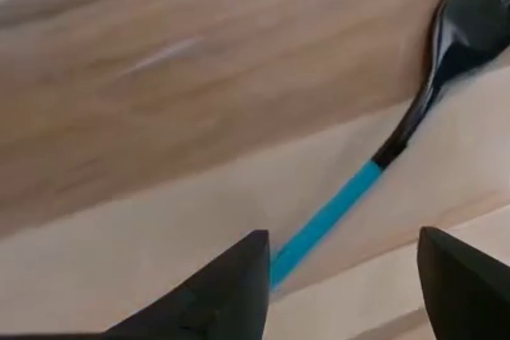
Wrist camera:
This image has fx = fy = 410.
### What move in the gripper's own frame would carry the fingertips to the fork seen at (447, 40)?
right: 2.6 centimetres, up: 5.1 centimetres, forward: 1.5 centimetres

